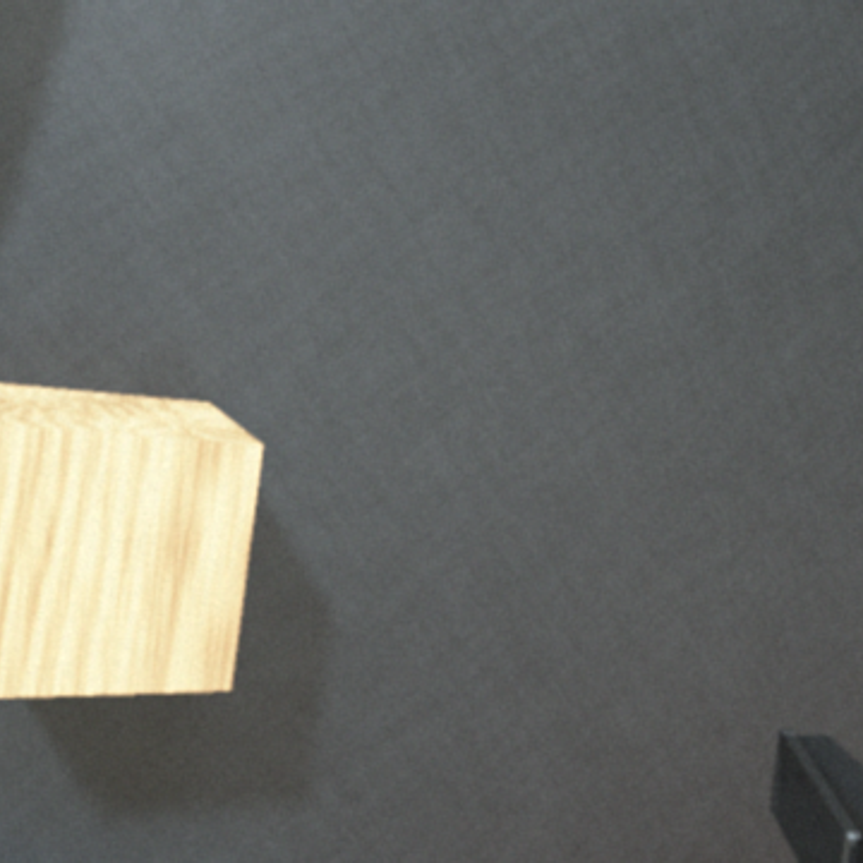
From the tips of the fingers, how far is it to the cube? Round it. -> About 3 in
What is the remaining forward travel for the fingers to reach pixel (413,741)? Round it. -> About 5 in
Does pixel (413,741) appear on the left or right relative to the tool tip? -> Right
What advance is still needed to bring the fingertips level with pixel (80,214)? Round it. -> About 4 in
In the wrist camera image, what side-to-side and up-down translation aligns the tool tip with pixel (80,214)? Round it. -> 2 in left and 2 in up
